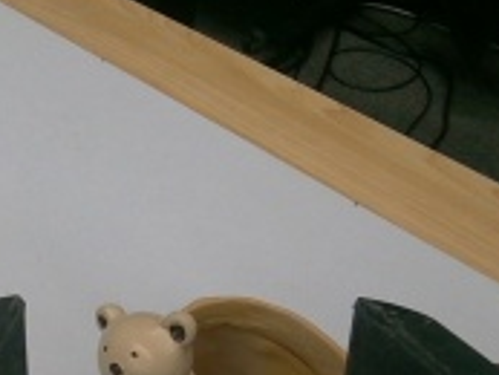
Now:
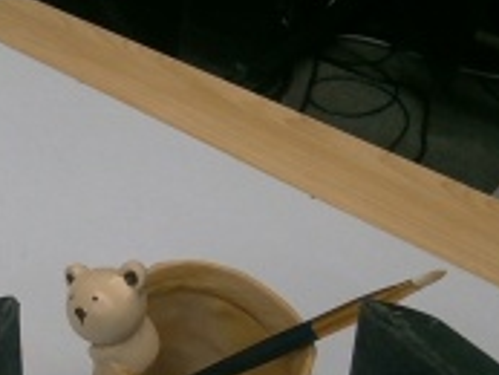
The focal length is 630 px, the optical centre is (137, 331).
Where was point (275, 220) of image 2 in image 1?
[315, 229]
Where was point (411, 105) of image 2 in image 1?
[434, 81]
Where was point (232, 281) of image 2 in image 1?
[283, 322]
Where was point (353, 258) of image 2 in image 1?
[400, 276]
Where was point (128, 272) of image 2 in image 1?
[174, 325]
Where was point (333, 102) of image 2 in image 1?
[353, 75]
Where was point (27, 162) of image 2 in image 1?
[44, 151]
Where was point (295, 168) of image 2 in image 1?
[334, 167]
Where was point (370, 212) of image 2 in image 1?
[415, 220]
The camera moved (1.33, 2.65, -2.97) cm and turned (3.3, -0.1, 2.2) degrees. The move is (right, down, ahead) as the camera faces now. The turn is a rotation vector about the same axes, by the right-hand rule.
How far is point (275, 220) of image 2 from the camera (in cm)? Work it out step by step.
In image 1: (315, 229)
Lens distortion: small
With the camera's turn undone = (315, 229) rotated by (-3.3, 0.1, -2.2) degrees = (311, 259)
Shift in y = 259 - 220 = 39 px
Pixels from centre = 259 - 331 = -72 px
Depth = (focal length * move down - pixels from centre * move ahead) / shift = (630 * 2.65 - (-72) * (-2.97)) / 39 = (1669.5 - 213.84) / 39 = 1455.66 / 39 = 37.3 cm
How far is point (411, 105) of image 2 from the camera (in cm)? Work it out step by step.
In image 1: (434, 81)
Lens distortion: small
With the camera's turn undone = (434, 81) rotated by (-3.3, 0.1, -2.2) degrees = (420, 111)
Shift in x = 420 - 411 = 9 px, too small to triangulate
Estimated depth: about 169.8 cm
